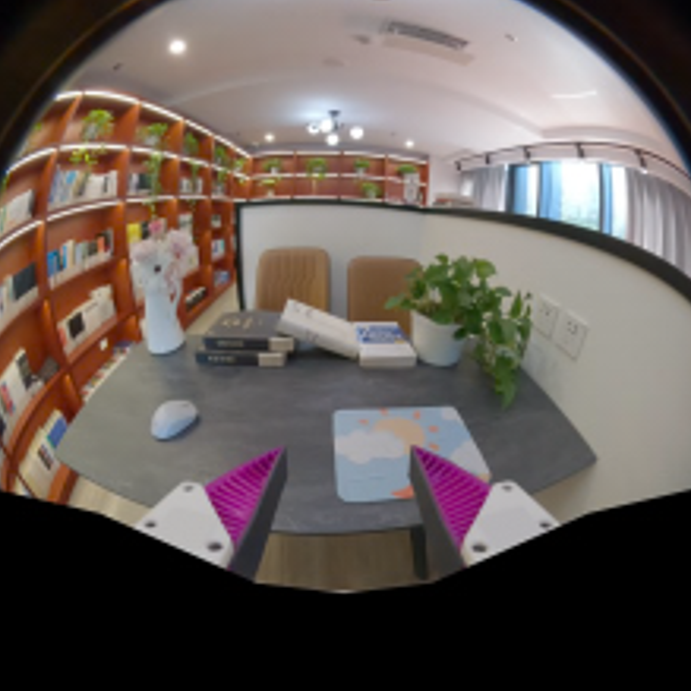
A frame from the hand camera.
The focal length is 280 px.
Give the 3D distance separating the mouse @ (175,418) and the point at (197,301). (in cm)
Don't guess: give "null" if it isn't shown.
291.0 centimeters

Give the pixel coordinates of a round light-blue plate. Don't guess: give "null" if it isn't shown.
null

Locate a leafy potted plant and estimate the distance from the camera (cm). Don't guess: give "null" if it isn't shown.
(465,304), 52.3 centimeters

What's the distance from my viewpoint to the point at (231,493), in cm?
9.5 centimeters

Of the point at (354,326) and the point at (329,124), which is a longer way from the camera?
the point at (329,124)

